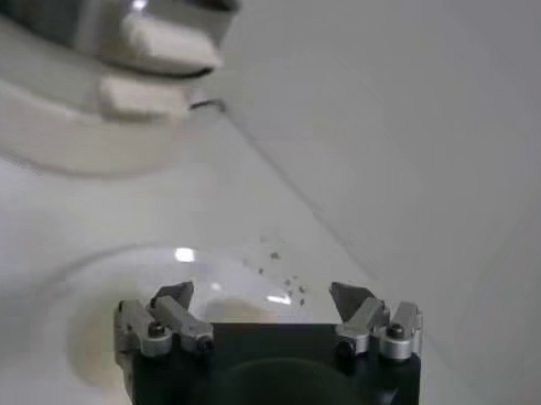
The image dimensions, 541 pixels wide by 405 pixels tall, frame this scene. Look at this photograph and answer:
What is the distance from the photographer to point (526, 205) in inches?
17.54

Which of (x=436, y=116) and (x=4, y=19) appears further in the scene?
(x=436, y=116)

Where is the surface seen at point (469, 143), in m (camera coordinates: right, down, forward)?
(0.249, -0.074, 0.474)

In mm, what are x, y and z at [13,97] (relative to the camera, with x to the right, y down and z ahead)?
(-237, -97, 321)

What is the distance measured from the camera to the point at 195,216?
461 millimetres

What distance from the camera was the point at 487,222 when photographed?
1.549ft

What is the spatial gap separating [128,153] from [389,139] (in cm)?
35.6

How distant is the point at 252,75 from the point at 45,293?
20.18 inches

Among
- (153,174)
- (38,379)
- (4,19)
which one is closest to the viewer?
(38,379)

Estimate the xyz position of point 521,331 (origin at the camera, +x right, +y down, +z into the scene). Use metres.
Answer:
(0.307, 0.159, 0.464)

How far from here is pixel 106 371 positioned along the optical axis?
270mm

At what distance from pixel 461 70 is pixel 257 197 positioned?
315 mm

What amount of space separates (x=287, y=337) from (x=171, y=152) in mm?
426

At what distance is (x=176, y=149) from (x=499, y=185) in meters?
0.432

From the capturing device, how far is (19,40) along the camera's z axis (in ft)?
0.958

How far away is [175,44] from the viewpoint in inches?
11.93

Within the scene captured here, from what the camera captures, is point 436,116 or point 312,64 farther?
point 312,64

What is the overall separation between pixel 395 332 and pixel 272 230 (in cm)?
37.1

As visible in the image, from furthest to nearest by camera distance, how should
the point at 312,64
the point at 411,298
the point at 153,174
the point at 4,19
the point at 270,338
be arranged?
the point at 312,64 > the point at 411,298 > the point at 153,174 > the point at 4,19 > the point at 270,338

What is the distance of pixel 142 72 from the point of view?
1.100ft

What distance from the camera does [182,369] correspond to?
0.442 feet

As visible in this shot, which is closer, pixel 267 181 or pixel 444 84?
pixel 444 84

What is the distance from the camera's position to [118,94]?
0.316 meters
